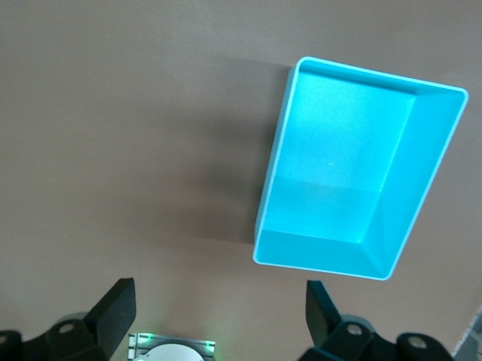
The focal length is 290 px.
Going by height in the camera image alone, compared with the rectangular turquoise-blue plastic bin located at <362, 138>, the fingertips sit lower.
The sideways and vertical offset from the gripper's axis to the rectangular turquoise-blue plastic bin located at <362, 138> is 22.4cm to the right and 9.4cm up.
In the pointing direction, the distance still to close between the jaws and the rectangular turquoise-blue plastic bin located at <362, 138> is 35.8cm.
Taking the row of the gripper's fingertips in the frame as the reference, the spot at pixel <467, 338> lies below it.
